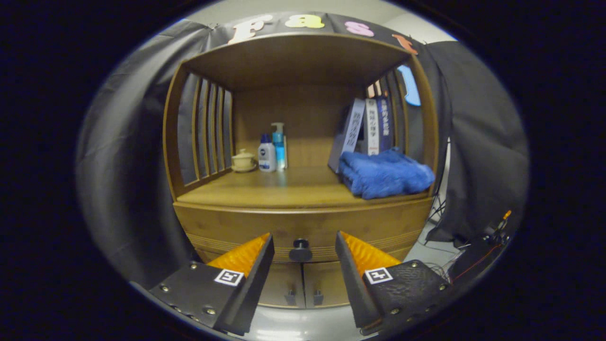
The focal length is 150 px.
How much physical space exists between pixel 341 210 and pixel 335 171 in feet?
0.691

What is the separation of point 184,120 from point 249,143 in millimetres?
384

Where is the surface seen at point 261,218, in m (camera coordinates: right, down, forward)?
(-0.071, 0.075, 0.227)

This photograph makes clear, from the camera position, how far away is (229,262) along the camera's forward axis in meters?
0.084

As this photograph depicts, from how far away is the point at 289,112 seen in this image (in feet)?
1.722

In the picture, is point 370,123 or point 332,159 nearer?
point 370,123

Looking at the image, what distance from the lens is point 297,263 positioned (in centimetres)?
25.2

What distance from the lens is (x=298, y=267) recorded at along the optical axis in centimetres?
25.4

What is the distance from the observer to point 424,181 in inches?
8.49

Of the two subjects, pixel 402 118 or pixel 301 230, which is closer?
pixel 301 230

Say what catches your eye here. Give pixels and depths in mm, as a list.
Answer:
- folded towel [386,174]: 227 mm
- worktop [284,192]: 298 mm
- lidded cup [243,160]: 477 mm
- drawer knob [300,249]: 213 mm

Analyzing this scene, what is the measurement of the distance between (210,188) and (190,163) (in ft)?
1.377

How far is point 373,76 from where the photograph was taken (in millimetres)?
377

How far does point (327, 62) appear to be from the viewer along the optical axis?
315 mm

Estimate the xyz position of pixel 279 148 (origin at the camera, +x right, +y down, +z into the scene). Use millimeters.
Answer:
(-91, -109, 496)

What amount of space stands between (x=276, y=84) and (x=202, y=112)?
0.292 m

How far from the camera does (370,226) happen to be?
240 mm

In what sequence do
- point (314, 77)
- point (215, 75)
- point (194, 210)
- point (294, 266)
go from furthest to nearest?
point (314, 77)
point (215, 75)
point (294, 266)
point (194, 210)
